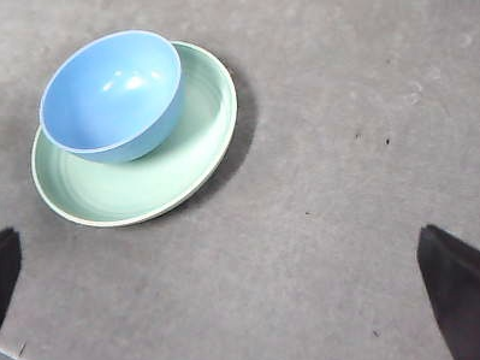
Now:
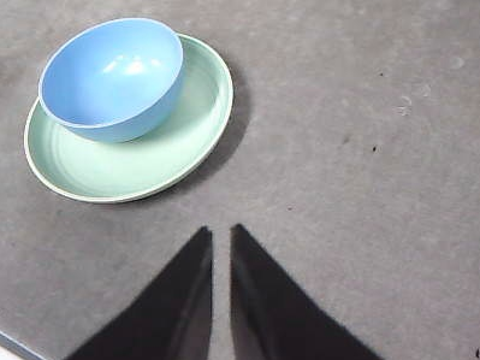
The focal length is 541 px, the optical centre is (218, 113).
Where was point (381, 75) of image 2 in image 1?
[388, 61]
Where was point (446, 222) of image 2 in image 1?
[470, 212]
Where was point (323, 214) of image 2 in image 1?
[341, 216]
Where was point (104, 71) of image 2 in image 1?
[103, 89]
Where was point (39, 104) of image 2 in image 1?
[41, 132]
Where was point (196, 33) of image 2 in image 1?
[194, 37]
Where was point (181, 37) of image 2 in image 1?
[177, 46]
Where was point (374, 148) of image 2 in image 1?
[388, 141]
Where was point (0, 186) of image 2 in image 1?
[14, 216]
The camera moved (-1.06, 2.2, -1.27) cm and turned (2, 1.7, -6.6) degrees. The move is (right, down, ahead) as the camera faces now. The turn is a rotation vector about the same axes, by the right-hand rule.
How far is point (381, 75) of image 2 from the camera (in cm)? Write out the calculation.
Match in image 1: (388, 61)
Lens distortion: small
With the camera's turn undone = (388, 61) rotated by (-2, -1.7, 6.6) degrees = (374, 99)
Parallax in y = 99 − 75 = 24 px
Pixels from centre = 99 − 113 = -14 px
Depth = (focal length × move down − pixels from centre × move ahead) ÷ parallax = (541 × 2.2 − (-14) × (-1.27)) ÷ 24 = (1190.2 − 17.78) ÷ 24 = 1172.42 ÷ 24 = 48.9 cm
